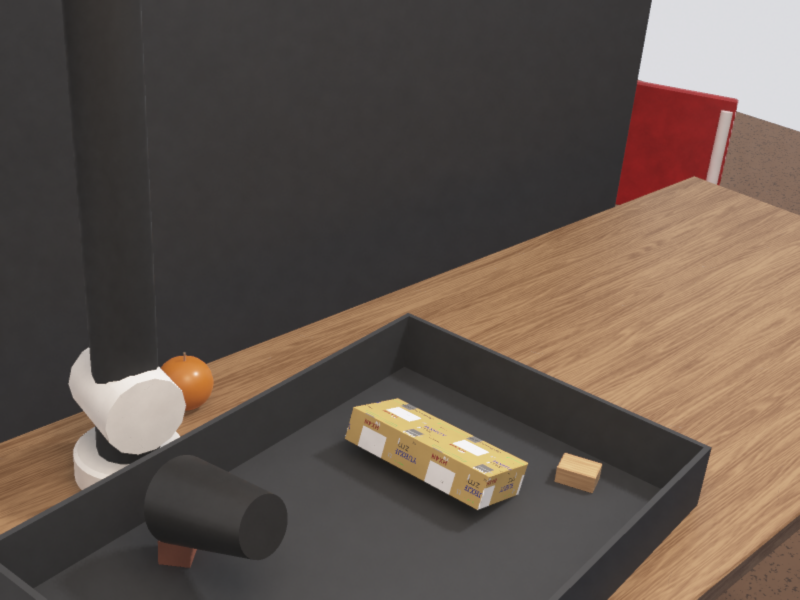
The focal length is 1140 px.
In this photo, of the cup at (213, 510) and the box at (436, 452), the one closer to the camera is the cup.
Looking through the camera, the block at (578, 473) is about 1213 mm away.
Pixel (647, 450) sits 1229 mm from the camera.
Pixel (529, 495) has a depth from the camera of 1207 mm.
